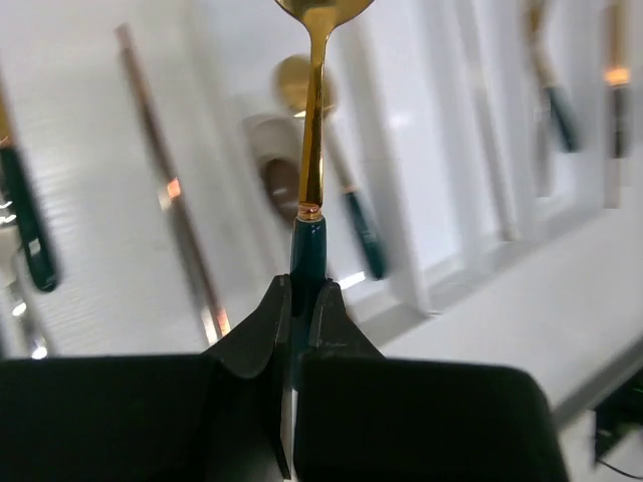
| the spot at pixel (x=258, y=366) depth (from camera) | 0.070 m. |
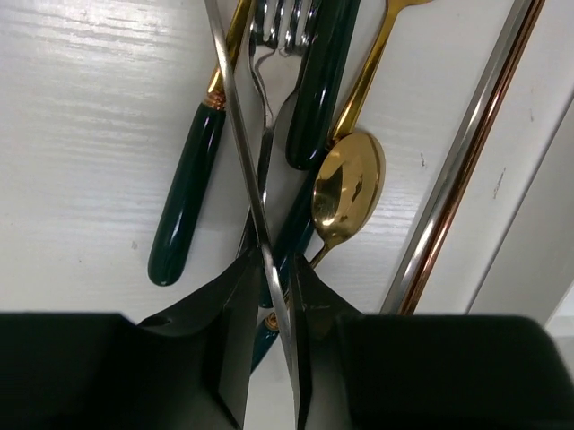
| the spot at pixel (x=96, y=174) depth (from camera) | 0.134 m. |
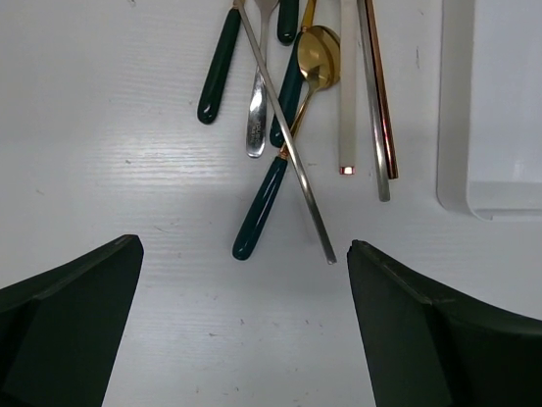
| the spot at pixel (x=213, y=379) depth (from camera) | 0.305 m. |
